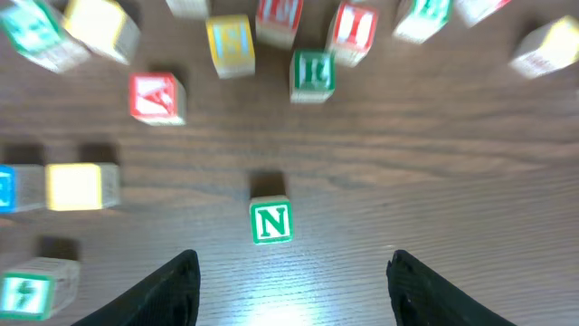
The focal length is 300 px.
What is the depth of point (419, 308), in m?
0.075
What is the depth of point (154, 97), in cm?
20.1
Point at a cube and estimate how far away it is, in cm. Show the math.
Pixel: (83, 184)
Endpoints: (82, 163), (82, 209)
Apparent size = 209 - 163 = 46 px
Real size ≈ 3.1 cm
Depth = focal length × real size / apparent size = 300 × 3.1 / 46 = 20.2 cm
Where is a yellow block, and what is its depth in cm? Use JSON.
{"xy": [95, 17], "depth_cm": 19.5}
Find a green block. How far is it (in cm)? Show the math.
Pixel: (270, 208)
Endpoints: (269, 196), (273, 242)
Apparent size = √((273 - 269)² + (242 - 196)²) = 46 px
Real size ≈ 3.3 cm
Depth = focal length × real size / apparent size = 300 × 3.3 / 46 = 21.5 cm
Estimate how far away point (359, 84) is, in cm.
25.0
